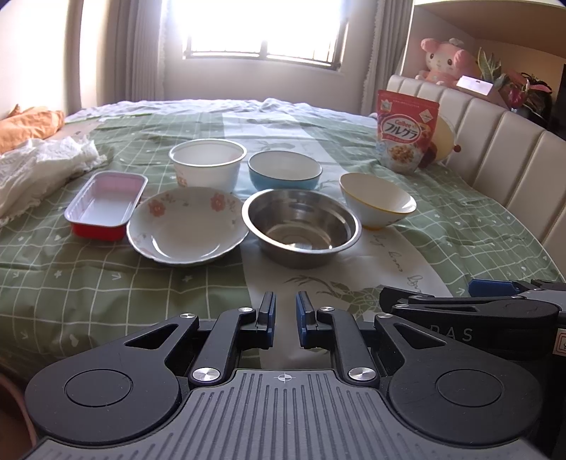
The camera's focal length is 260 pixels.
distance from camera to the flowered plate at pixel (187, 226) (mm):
404
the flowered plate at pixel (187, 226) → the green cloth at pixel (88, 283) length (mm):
183
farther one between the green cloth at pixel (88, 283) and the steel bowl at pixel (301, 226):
steel bowl
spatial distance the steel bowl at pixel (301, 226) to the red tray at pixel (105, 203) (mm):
363
